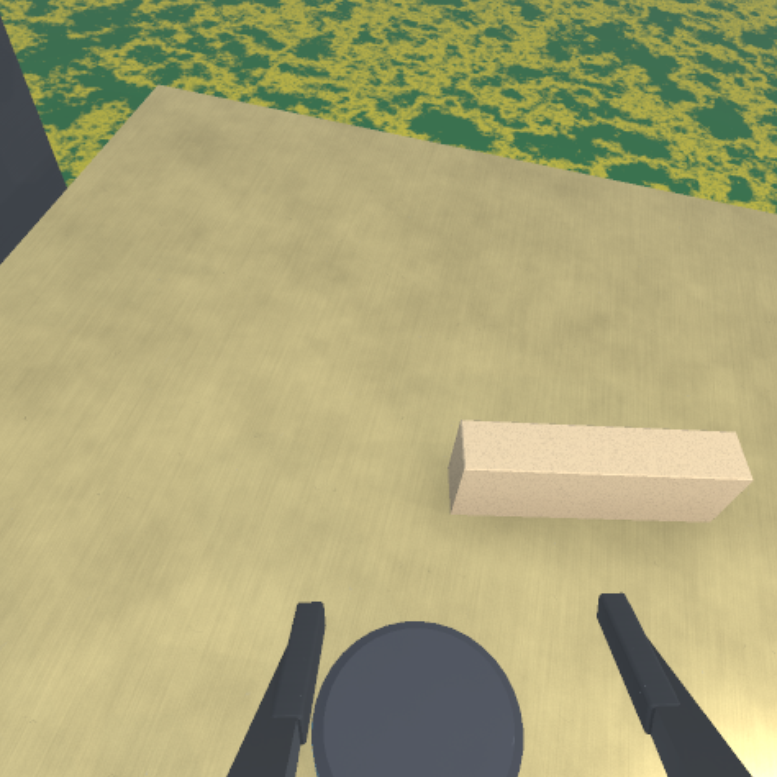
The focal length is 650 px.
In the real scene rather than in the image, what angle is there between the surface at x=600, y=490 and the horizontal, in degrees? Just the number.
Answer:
90
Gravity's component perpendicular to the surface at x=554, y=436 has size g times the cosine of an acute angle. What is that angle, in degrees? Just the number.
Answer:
0
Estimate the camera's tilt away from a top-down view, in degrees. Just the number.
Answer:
39
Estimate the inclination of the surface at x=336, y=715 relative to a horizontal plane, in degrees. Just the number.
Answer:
0
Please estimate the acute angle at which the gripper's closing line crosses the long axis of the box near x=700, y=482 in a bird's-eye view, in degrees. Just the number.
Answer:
0
